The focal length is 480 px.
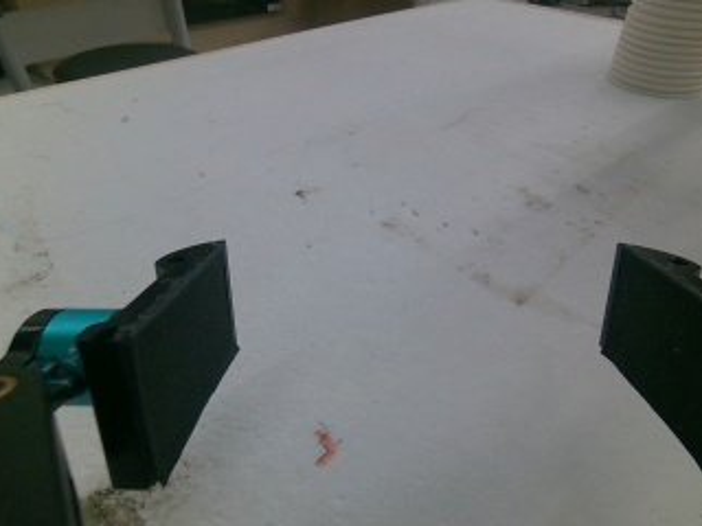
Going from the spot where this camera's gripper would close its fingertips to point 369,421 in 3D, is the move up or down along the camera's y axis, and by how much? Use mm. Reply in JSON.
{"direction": "down", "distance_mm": 41}

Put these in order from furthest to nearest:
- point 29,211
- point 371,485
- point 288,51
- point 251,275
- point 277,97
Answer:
point 288,51 → point 277,97 → point 29,211 → point 251,275 → point 371,485

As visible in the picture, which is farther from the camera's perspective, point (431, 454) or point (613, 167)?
point (613, 167)

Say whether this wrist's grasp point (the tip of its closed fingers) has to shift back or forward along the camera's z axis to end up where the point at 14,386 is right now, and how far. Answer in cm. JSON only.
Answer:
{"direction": "back", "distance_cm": 4.6}

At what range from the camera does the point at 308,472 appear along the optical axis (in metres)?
0.13

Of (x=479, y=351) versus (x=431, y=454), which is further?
(x=479, y=351)

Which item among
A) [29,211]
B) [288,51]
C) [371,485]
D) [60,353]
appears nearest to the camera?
[60,353]

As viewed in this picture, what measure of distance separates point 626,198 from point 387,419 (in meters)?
0.19

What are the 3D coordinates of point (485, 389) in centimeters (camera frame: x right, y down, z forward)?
(4.3, 4.0, 15.0)

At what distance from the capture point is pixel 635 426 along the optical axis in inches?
5.45

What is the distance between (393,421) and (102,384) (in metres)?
0.09

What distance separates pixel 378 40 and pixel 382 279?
0.35m

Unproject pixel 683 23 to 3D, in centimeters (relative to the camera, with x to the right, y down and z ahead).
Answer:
(22.6, -16.3, 30.9)

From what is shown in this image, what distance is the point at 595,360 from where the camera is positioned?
0.521 feet

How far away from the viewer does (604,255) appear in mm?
208

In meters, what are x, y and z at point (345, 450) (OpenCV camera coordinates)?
(-0.001, 0.053, 0.133)

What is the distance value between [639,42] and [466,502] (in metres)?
0.36

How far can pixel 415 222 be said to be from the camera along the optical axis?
0.23m

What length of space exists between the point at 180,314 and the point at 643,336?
0.08 metres

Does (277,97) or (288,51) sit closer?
(277,97)

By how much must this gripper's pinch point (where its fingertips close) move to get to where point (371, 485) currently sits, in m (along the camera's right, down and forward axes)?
(-0.010, 0.052, 0.013)

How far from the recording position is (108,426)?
7.1cm

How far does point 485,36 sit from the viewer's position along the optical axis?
1.567 feet

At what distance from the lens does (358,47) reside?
1.447 feet

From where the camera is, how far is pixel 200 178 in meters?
0.26

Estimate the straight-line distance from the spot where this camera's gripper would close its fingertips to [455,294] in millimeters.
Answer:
79

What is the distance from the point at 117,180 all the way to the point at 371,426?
0.20 m
